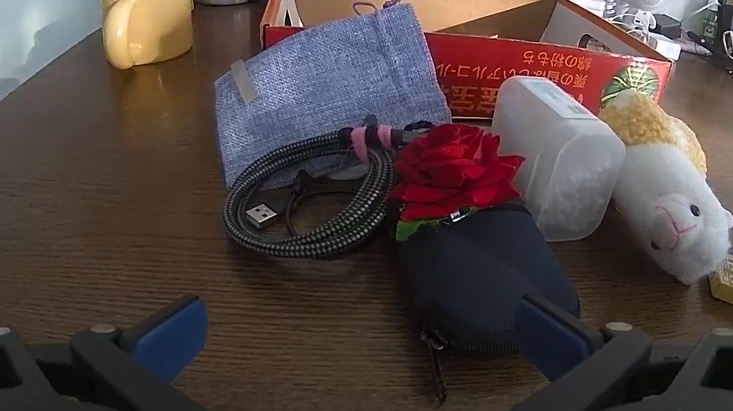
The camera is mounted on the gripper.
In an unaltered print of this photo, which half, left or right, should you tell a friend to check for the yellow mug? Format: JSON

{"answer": "left"}

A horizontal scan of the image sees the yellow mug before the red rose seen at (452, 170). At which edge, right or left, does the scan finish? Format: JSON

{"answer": "right"}

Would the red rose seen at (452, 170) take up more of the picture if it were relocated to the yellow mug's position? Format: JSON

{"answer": "no"}

